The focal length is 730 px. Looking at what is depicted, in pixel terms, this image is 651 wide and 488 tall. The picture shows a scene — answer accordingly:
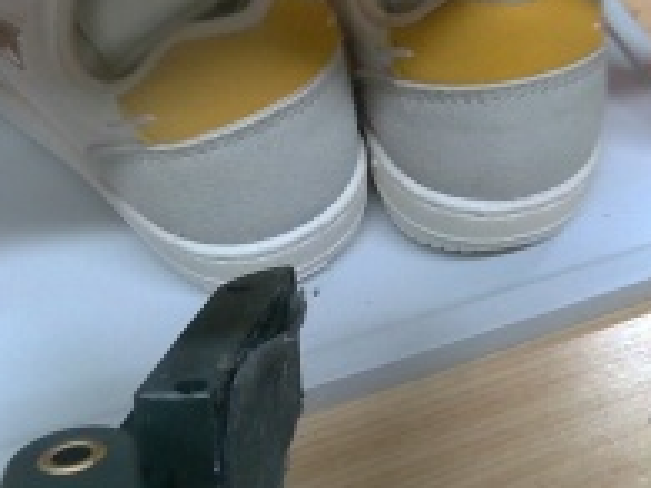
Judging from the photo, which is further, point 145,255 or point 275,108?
point 145,255

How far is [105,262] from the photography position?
0.638 feet

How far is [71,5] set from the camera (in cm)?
16.3

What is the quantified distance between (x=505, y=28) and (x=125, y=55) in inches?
3.07

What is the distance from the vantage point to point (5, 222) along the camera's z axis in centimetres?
20.3

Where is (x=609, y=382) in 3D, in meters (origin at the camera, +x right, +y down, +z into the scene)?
(0.073, 0.036, 0.177)

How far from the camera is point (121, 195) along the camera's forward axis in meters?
0.17

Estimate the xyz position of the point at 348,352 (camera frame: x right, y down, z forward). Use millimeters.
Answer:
(6, 26, 174)

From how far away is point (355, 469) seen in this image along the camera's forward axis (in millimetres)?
168

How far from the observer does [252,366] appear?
8.1 centimetres

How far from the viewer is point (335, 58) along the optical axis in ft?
0.52

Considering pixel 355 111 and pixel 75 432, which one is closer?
pixel 75 432

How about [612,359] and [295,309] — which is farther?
[612,359]

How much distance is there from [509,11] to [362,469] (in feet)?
0.35

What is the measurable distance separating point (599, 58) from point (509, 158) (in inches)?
1.16

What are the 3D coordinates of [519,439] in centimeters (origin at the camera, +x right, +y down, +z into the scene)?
(4.7, 4.8, 17.1)

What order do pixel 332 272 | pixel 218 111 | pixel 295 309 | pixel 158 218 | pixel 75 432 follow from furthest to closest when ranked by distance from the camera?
pixel 332 272
pixel 158 218
pixel 218 111
pixel 295 309
pixel 75 432

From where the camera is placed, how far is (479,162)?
159mm

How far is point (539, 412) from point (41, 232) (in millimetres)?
138

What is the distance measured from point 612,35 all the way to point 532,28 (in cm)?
11.1

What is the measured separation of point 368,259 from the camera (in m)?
0.19

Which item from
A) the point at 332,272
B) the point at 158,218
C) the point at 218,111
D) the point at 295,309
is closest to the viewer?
the point at 295,309

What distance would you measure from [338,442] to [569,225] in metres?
0.09
